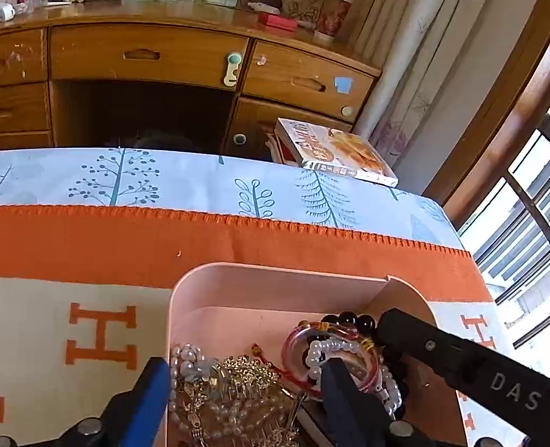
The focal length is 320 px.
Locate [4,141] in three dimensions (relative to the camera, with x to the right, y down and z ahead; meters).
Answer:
(-0.773, -0.292, 0.685)

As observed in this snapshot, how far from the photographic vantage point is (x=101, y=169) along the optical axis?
11.00 inches

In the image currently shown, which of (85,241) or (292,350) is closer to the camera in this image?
(292,350)

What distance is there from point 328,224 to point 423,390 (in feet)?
0.58

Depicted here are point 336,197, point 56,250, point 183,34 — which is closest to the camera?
point 56,250

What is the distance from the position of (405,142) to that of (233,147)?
1.625 feet

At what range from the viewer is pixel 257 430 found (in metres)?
0.15

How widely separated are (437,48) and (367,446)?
912 millimetres

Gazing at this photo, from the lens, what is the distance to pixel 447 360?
0.351ft

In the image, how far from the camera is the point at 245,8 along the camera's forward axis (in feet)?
3.37

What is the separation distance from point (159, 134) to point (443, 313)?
1.05 metres

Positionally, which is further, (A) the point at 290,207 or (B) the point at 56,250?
(A) the point at 290,207

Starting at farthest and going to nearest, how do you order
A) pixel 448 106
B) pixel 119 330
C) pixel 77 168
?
pixel 448 106, pixel 77 168, pixel 119 330

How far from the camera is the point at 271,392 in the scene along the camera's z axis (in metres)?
0.16

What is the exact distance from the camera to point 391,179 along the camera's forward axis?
2.222ft

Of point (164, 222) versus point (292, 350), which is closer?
point (292, 350)

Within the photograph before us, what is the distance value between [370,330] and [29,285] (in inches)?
9.79

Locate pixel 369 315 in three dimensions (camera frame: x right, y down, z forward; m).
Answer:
(0.072, 0.066, 0.228)

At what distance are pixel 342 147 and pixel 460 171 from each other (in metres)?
0.30

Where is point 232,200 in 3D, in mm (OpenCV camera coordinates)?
(-39, -22, 297)

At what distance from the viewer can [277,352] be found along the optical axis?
0.650 ft

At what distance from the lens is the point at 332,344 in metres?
0.19

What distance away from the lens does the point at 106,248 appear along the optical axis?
215 millimetres
